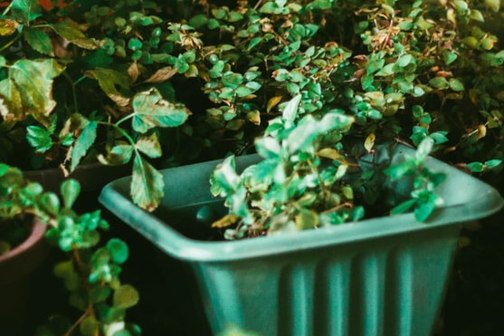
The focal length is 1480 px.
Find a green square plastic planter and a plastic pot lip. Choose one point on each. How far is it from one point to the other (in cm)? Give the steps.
Green square plastic planter: at (318, 277), depth: about 75.7 cm
Plastic pot lip: at (301, 240), depth: about 73.3 cm
Gap in the image plane: about 2.3 cm
Depth gap = 75.7 - 73.3 = 2.4 cm
Distance = sqrt(gap in the image plane^2 + depth gap^2) = sqrt(2.3^2 + 2.4^2) = 3.3 cm
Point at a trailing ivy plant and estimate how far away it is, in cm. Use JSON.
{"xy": [336, 63], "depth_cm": 86.1}
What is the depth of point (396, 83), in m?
0.862
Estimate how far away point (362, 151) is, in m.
0.850
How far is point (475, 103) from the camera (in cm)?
93.0
